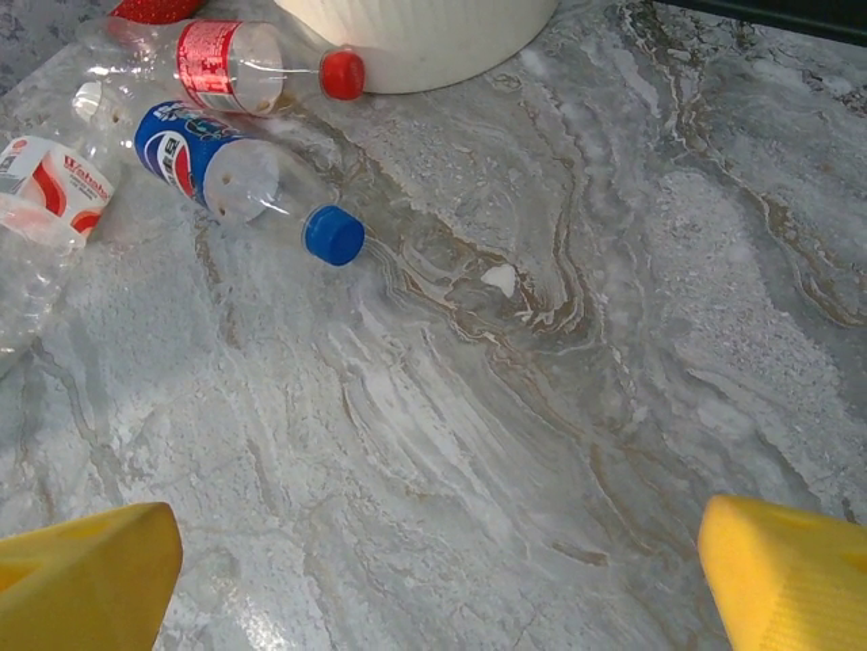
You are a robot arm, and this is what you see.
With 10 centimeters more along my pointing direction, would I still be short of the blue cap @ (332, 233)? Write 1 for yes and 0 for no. 1
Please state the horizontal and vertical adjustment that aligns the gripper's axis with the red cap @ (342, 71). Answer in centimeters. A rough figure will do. Left: 6 centimeters / up: 8 centimeters.
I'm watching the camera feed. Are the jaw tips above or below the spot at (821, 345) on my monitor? Below.
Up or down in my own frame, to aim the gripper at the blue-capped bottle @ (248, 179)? Up.
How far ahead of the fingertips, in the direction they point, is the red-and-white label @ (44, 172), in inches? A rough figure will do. 11 inches.
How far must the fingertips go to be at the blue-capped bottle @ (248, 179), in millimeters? 255 millimeters.
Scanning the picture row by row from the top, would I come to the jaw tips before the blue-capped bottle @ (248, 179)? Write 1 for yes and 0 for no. 0.
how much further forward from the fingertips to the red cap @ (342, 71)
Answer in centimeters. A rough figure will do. 32 centimeters.
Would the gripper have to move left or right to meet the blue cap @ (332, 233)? Left.
